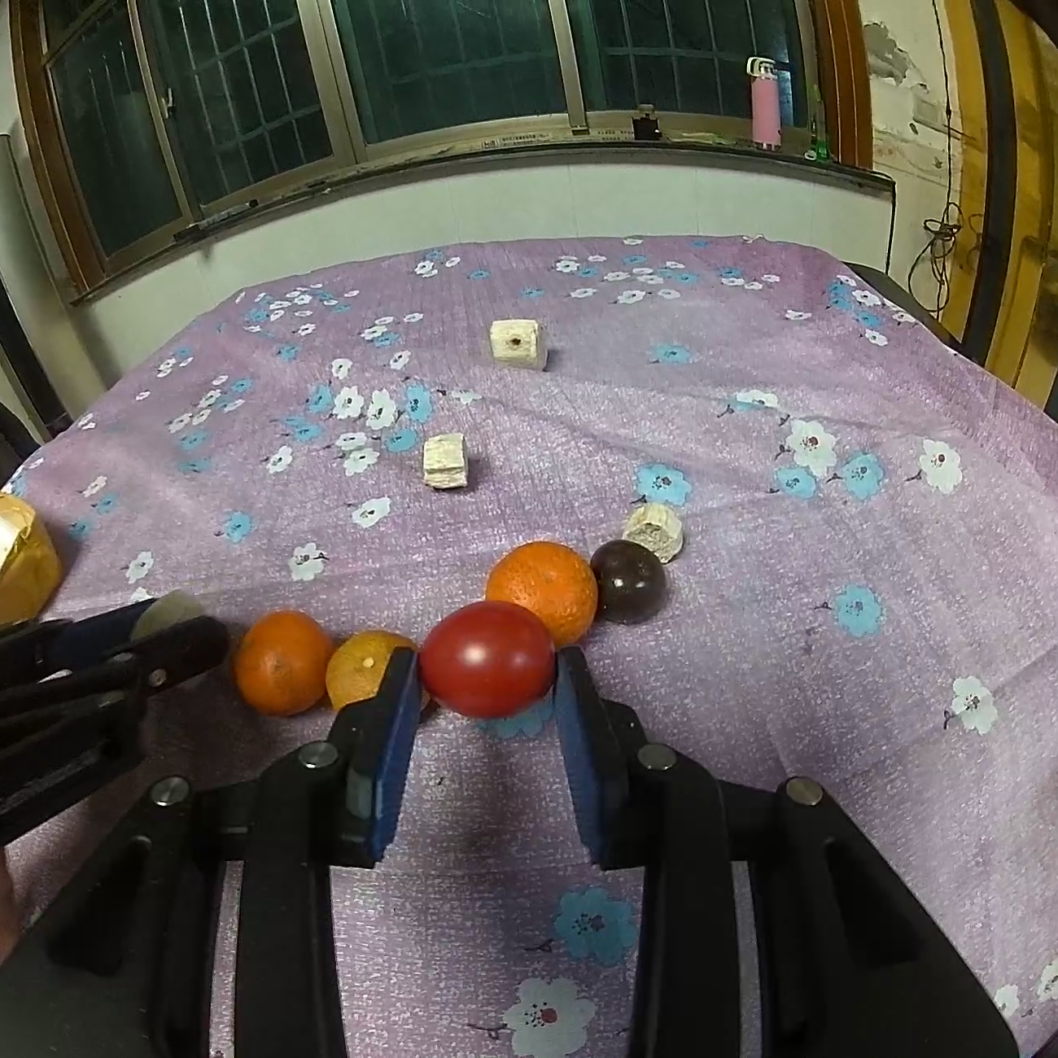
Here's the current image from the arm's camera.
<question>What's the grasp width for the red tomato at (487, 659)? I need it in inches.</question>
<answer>About 1.2 inches.</answer>
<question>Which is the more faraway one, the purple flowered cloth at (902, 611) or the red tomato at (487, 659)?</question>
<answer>The purple flowered cloth.</answer>
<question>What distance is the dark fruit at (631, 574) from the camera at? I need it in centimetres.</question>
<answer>About 14.6 centimetres.</answer>
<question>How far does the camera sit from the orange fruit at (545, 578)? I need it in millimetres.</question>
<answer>About 139 millimetres.</answer>
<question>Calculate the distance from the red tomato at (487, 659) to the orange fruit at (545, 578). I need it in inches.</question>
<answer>About 1.6 inches.</answer>
